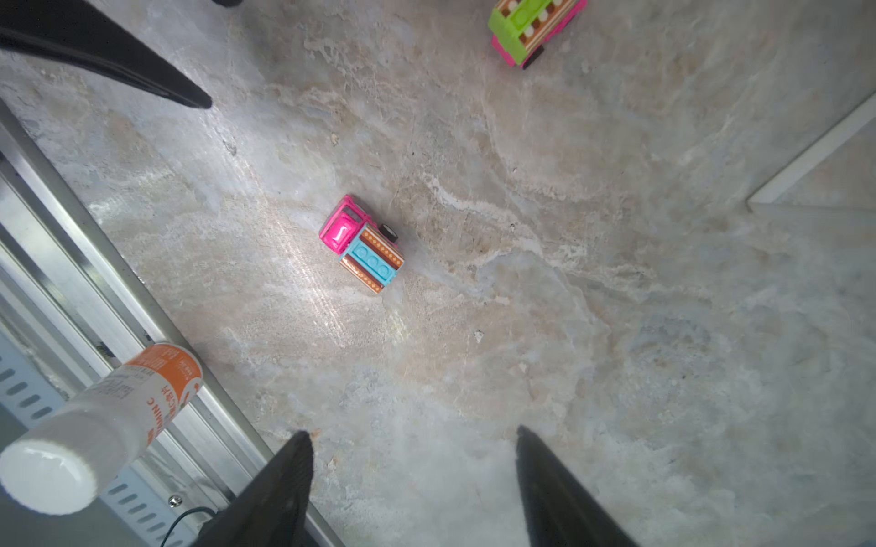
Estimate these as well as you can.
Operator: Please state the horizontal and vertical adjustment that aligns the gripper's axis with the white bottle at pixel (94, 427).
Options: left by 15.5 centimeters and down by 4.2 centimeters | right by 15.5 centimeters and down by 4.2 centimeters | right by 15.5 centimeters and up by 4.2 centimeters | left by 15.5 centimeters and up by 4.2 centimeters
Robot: left by 15.5 centimeters and down by 4.2 centimeters
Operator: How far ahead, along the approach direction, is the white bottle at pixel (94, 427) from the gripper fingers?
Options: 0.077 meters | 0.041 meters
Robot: 0.041 meters
